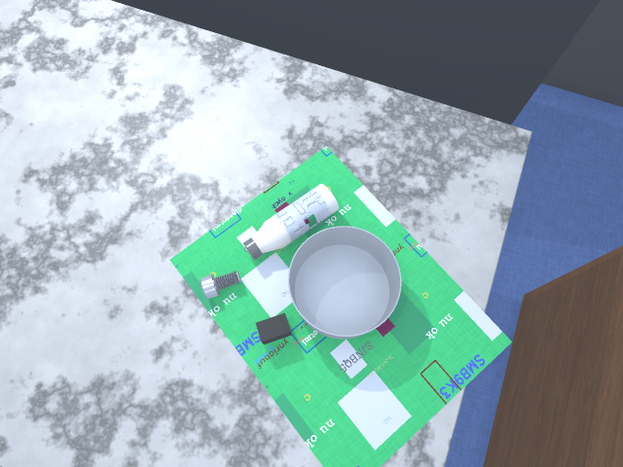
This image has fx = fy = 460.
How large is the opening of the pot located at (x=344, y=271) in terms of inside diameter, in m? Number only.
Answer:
0.14
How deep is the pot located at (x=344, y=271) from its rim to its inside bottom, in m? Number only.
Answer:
0.06
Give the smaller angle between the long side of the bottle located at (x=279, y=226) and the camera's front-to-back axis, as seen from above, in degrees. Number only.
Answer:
55
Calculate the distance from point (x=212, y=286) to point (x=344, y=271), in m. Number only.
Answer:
0.19
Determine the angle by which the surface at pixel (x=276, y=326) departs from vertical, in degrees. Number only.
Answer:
90
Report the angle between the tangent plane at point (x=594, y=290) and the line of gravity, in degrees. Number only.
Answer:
0
